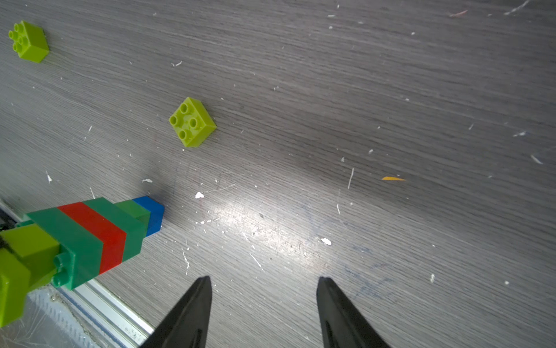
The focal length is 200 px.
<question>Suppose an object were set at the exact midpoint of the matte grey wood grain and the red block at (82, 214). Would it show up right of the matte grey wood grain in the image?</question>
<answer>no</answer>
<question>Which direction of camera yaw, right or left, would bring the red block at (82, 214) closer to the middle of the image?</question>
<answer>left</answer>
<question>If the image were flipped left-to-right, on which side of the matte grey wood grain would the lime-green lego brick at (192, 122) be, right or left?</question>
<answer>right</answer>
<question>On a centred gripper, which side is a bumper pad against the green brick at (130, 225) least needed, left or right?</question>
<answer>right</answer>
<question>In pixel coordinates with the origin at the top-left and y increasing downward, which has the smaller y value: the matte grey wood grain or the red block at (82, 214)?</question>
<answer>the matte grey wood grain</answer>
